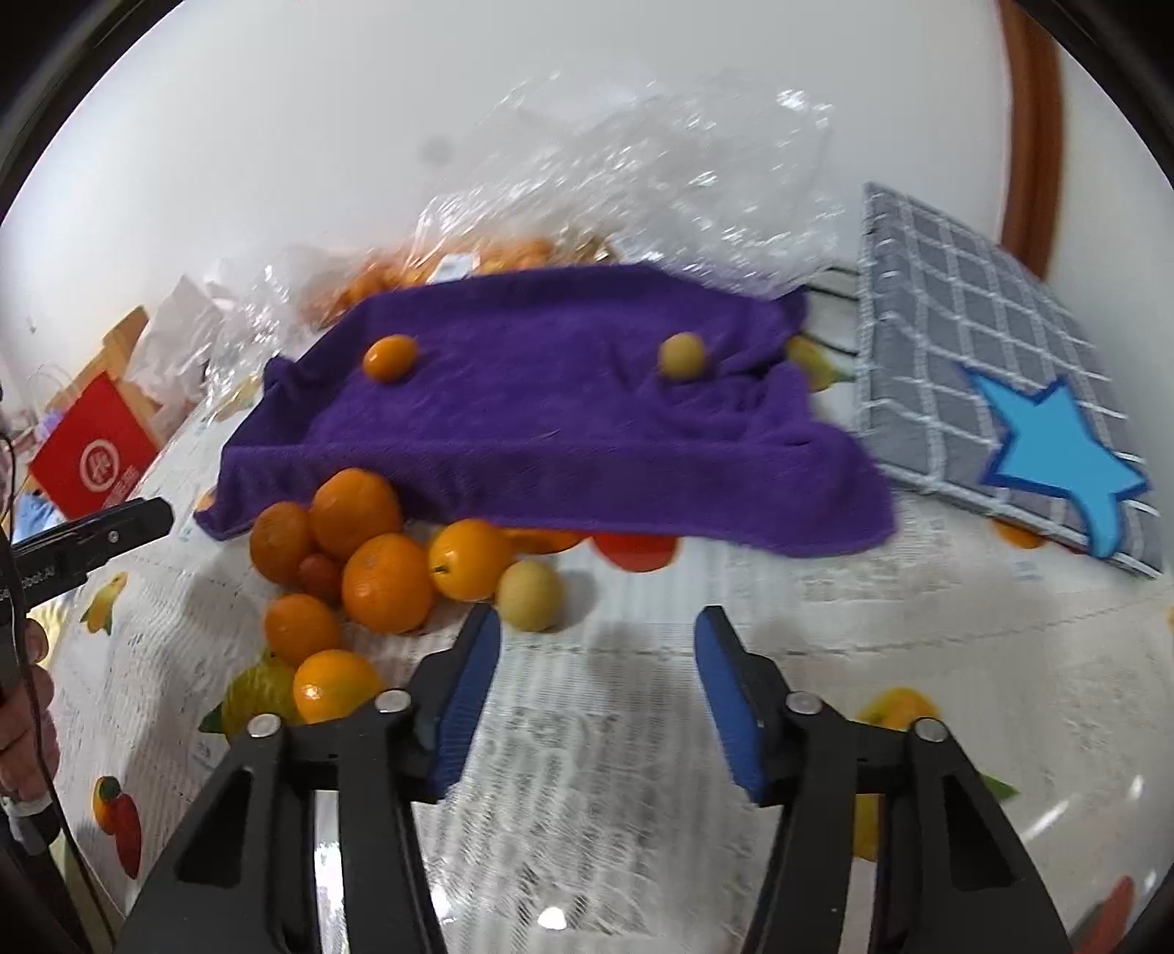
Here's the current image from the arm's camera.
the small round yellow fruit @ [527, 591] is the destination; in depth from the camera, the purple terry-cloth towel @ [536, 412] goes closer
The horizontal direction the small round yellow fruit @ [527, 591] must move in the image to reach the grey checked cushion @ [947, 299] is right.
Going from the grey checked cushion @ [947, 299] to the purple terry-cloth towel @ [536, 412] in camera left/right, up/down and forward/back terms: 0.291 m left, 0.099 m down and 0.011 m forward.
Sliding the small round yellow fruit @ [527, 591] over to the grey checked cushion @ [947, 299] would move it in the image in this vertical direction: up.
